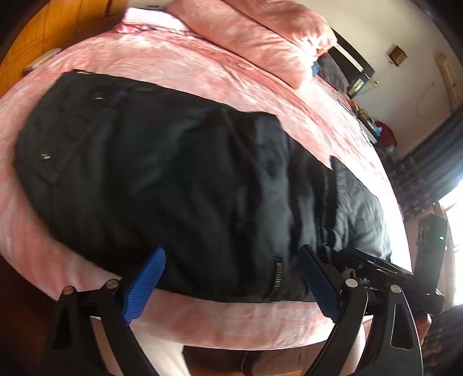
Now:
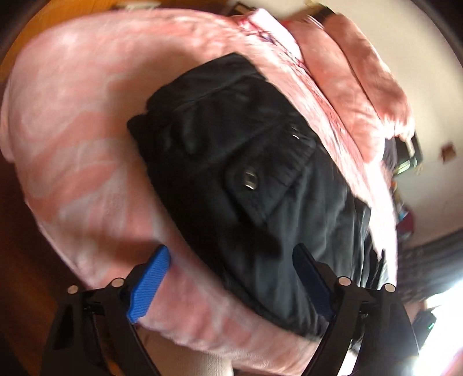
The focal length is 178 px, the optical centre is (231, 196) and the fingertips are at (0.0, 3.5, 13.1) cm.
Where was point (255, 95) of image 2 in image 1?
[65, 94]
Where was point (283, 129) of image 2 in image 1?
[85, 101]
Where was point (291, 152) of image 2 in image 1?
[91, 112]
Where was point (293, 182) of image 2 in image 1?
[88, 135]
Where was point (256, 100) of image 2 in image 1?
[65, 97]
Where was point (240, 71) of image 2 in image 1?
[62, 84]
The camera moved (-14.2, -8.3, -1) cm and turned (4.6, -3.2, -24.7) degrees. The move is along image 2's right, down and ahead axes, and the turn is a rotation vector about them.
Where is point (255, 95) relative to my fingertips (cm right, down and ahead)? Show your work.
Match in image 1: (65, 94)
Lens distortion: too large to triangulate
Estimated depth ≈ 14.4 cm
Right of the camera ≈ 2.2 cm
Down from the camera ≈ -9.4 cm
From the fingertips = (right, down, depth) - fingertips = (2.2, -9.4, 14.4) - (0.0, 3.5, 13.1) = (2.2, -12.9, 1.3) cm
If I closed now, would that point be between the fingertips? no
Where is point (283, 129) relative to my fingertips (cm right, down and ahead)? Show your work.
Match in image 1: (85, 101)
Lens distortion: too large to triangulate
Estimated depth ≈ 14.8 cm
Right of the camera ≈ 4.7 cm
Down from the camera ≈ -6.1 cm
From the fingertips = (right, down, depth) - fingertips = (4.7, -6.1, 14.8) - (0.0, 3.5, 13.1) = (4.7, -9.6, 1.7) cm
If I closed now, would that point be between the fingertips? no
